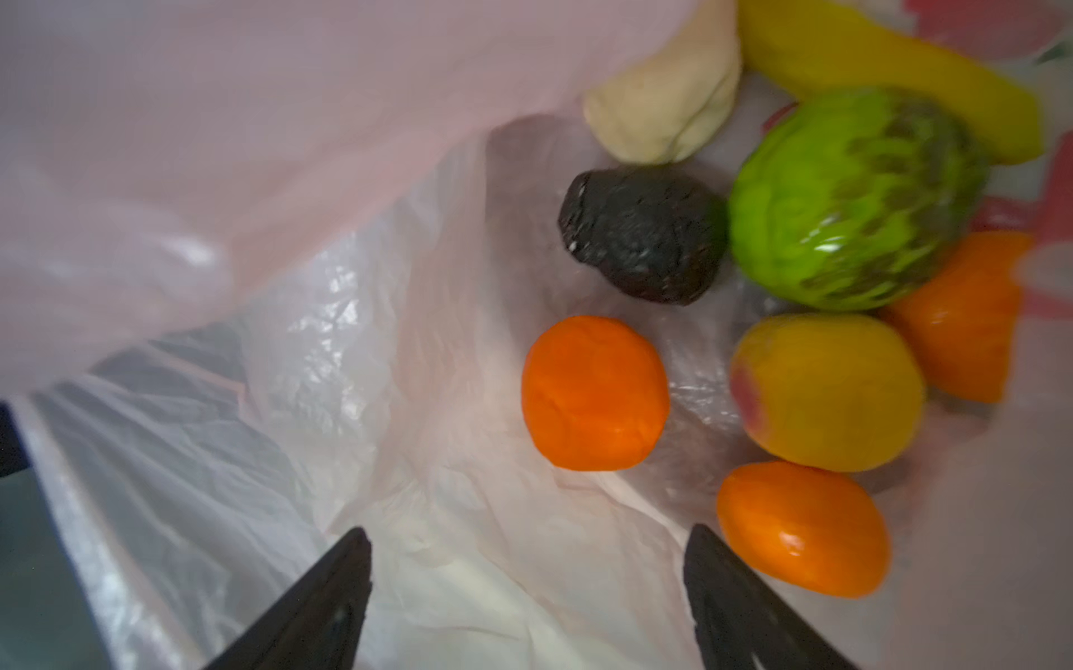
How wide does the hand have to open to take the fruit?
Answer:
6.8 cm
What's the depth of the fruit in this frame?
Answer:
16.4 cm
